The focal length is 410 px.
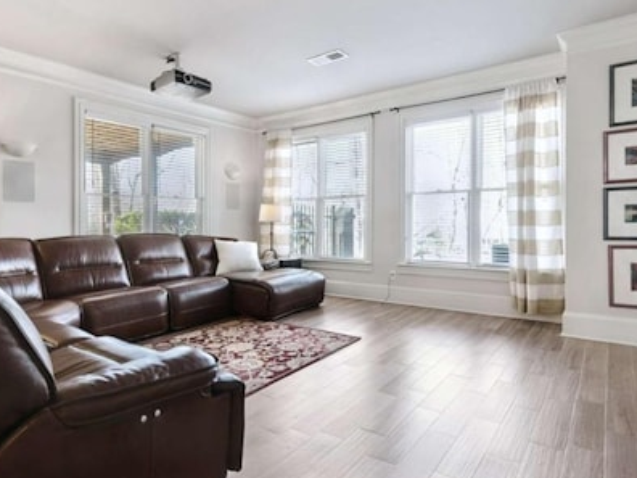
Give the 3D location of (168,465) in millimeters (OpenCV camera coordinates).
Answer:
(-499, 747, 1373)

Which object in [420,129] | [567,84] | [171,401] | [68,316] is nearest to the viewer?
[171,401]

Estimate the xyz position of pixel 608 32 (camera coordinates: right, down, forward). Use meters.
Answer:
(2.38, -1.70, 3.36)

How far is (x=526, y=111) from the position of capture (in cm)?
408

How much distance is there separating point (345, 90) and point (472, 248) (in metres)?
2.44

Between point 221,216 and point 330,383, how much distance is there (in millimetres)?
3825

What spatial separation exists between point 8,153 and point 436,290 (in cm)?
467

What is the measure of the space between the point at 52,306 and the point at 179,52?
8.12 ft

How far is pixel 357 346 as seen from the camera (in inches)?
134

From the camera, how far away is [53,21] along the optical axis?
3.14m

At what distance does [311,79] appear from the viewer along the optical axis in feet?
15.1

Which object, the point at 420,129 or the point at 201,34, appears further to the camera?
the point at 420,129

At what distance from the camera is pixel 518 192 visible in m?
4.13

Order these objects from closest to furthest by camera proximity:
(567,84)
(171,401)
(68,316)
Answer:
(171,401), (68,316), (567,84)

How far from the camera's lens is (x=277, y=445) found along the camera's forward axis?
6.35 ft

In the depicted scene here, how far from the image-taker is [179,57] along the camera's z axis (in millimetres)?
3882

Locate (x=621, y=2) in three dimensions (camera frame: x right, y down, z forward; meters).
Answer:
(2.23, -1.75, 3.00)

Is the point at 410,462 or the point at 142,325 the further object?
the point at 142,325

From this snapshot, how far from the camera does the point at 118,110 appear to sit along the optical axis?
4.63m

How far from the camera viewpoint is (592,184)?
3.56 m

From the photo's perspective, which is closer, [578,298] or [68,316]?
[68,316]

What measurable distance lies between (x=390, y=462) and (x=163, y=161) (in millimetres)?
4496

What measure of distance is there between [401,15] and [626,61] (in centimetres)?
191
